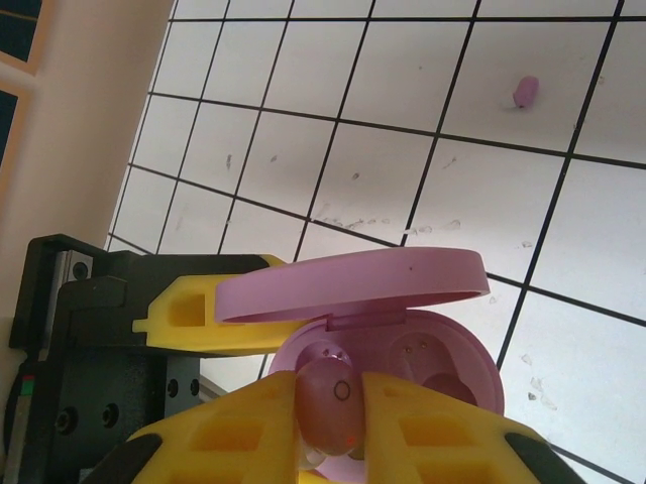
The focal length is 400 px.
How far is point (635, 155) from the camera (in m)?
0.266
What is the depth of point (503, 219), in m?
0.303
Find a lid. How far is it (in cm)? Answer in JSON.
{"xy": [385, 279], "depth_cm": 6.8}
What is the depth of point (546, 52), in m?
0.299
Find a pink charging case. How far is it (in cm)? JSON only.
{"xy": [357, 297], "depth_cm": 6.9}
